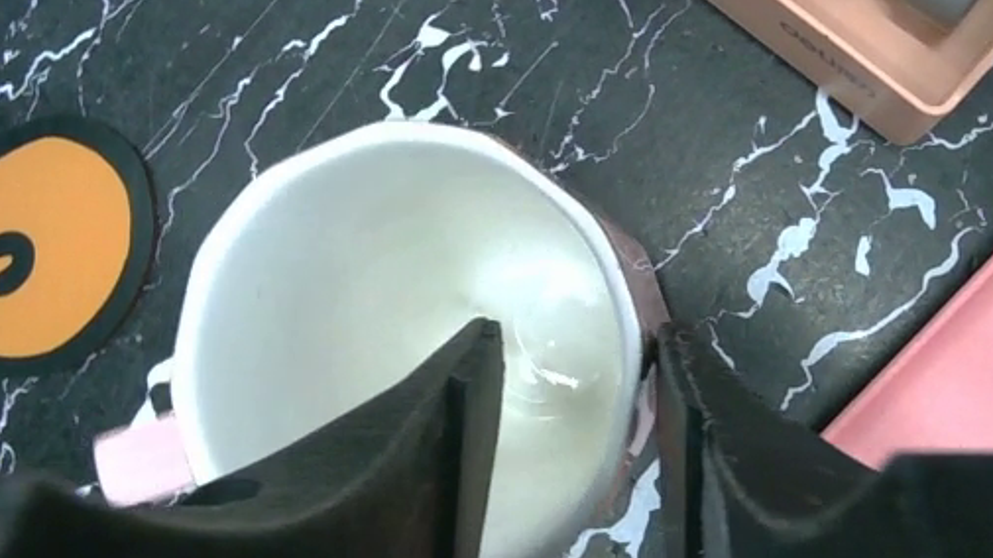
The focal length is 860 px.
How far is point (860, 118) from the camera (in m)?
0.24
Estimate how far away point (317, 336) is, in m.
0.16
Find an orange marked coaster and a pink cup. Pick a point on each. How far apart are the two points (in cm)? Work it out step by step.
Orange marked coaster: pixel (46, 272), depth ≈ 27.6 cm
Pink cup: pixel (376, 268), depth ≈ 16.3 cm
Offset across the image ≈ 14.1 cm
Depth offset = 27.6 − 16.3 = 11.3 cm
Total distance = √(offset across the image² + depth offset²) = √(14.1² + 11.3²) = 18.1 cm
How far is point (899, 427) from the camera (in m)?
0.23
